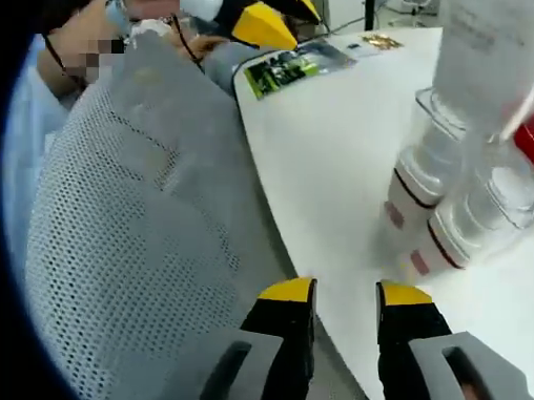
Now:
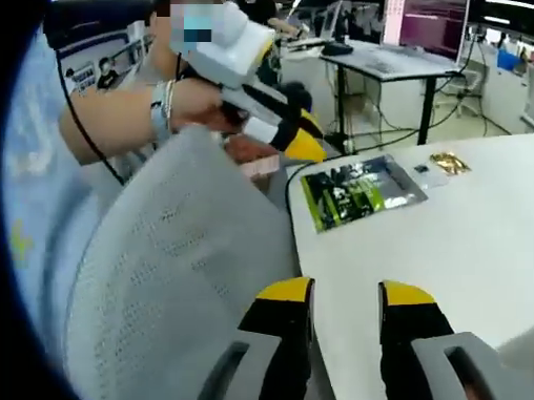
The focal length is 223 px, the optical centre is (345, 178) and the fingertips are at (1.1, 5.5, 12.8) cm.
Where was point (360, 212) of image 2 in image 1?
[295, 78]
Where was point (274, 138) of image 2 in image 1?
[219, 13]
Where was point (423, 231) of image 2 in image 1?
[352, 85]
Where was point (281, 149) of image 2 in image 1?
[228, 29]
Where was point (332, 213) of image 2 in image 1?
[271, 84]
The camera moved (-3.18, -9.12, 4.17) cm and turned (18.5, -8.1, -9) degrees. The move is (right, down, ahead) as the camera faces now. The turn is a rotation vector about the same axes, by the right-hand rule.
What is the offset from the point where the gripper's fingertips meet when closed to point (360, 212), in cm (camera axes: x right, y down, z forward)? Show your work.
Match in image 1: (295, 78)
Lens distortion: too large to triangulate
Estimated depth ≈ 28.5 cm
Right of the camera = (x - centre x) · depth / focal length = (360 - 345) · 28.5 / 223 = 1.9 cm
Down from the camera = (y - centre y) · depth / focal length = (212 - 178) · 28.5 / 223 = 4.3 cm
From the fingertips = (right, down, depth) - fingertips = (1.9, 4.3, 28.5) - (1.1, 5.5, 12.8) = (0.8, -1.2, 15.7) cm
Between the fingers? no
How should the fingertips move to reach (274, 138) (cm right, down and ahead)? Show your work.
Match in image 1: (219, 13)
Lens distortion: too large to triangulate
Estimated depth ≈ 21.4 cm
Right of the camera ≈ -7.1 cm
Down from the camera ≈ -4.1 cm
From the fingertips = (right, down, depth) - fingertips = (-7.1, -4.1, 21.4) - (1.1, 5.5, 12.8) = (-8.2, -9.6, 8.6) cm
Between the fingers? no
